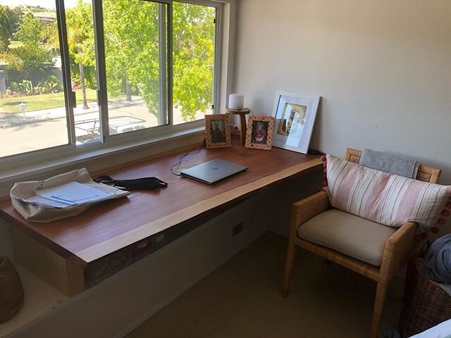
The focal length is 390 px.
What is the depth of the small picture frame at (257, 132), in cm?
263.5
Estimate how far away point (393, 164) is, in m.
2.176
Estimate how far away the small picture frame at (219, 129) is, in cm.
258.0
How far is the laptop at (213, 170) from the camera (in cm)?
212.6
